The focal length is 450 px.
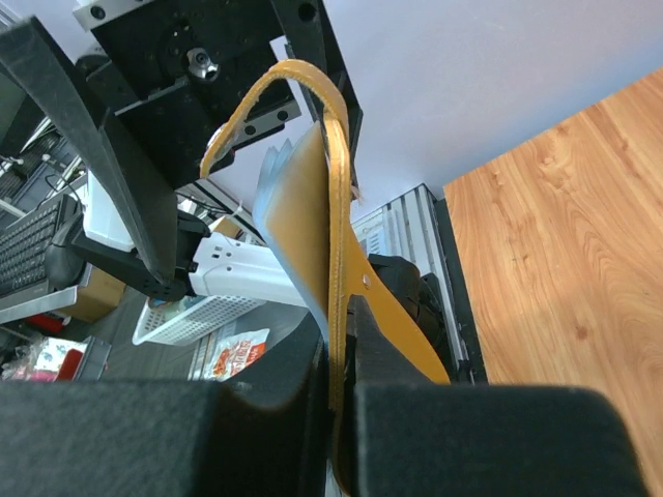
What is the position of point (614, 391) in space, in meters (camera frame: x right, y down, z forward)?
(0.273, 0.139, 0.409)

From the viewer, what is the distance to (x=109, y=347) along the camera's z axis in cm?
360.9

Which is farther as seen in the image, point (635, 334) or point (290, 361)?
point (635, 334)

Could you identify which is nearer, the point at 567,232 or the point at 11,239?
the point at 567,232

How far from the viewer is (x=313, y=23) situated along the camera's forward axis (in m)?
0.189

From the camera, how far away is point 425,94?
2.216 ft

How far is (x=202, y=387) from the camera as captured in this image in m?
0.035

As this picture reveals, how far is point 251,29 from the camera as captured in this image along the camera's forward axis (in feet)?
0.699

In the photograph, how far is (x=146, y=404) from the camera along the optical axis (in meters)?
0.034

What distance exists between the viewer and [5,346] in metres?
4.130

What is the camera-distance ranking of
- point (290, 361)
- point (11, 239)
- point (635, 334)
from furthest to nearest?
point (11, 239)
point (635, 334)
point (290, 361)

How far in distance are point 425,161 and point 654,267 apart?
0.399m

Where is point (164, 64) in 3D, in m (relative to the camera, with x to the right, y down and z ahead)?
(-0.081, -0.090, 0.222)

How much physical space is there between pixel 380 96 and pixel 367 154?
10.8 cm

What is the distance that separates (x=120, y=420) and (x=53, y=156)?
5.040 metres

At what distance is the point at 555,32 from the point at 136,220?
0.637m

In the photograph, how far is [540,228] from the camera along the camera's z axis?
1.886 ft

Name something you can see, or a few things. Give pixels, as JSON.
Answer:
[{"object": "tan leather", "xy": [306, 217]}]
